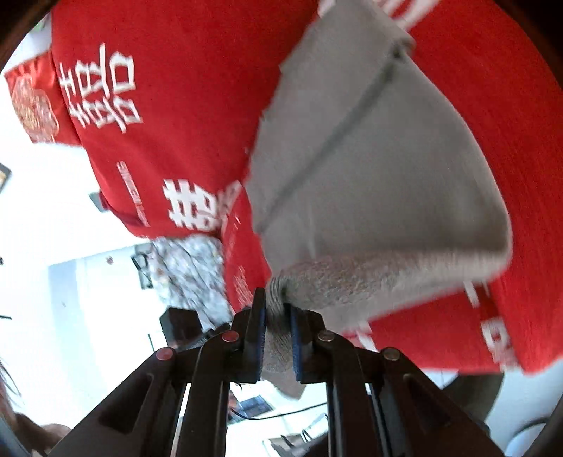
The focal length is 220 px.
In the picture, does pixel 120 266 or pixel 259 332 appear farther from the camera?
pixel 120 266

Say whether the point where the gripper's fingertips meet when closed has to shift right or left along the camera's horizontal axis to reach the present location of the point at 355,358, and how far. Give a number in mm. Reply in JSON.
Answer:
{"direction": "right", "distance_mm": 29}

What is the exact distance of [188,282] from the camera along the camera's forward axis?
3.489 ft

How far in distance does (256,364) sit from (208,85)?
42.8 centimetres

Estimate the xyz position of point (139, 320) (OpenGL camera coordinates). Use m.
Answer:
(-1.847, -1.115, -2.380)

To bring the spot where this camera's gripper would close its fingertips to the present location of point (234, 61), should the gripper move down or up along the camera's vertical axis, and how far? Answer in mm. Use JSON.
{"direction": "up", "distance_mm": 343}

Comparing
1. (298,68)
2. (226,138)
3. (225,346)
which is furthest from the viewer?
(226,138)

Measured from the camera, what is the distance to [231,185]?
68.7 cm

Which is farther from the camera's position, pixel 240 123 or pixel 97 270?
pixel 97 270

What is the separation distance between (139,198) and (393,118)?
2.818 feet

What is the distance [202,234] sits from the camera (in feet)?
3.43

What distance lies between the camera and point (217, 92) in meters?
0.34

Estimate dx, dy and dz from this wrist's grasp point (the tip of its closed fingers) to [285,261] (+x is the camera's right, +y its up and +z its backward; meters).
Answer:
(0.015, 0.000, -0.218)

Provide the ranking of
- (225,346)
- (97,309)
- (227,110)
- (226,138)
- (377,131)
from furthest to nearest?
(97,309)
(226,138)
(227,110)
(377,131)
(225,346)

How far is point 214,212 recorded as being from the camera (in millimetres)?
840

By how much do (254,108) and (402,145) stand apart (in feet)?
1.21

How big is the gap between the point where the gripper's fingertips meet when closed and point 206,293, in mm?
1046

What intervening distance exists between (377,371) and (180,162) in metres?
0.63

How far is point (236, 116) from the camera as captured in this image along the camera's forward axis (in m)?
0.41

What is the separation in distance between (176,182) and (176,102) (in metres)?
0.34

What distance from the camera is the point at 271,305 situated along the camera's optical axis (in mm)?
119

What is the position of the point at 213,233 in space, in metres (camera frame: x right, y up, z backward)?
(-0.309, 0.023, -1.049)

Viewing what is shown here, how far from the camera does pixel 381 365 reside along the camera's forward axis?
0.07m

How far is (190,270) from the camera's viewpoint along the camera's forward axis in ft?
3.50

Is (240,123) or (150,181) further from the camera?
(150,181)

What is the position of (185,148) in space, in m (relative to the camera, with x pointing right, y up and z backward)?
(-0.228, 0.228, -0.482)

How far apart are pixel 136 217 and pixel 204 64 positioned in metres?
0.82
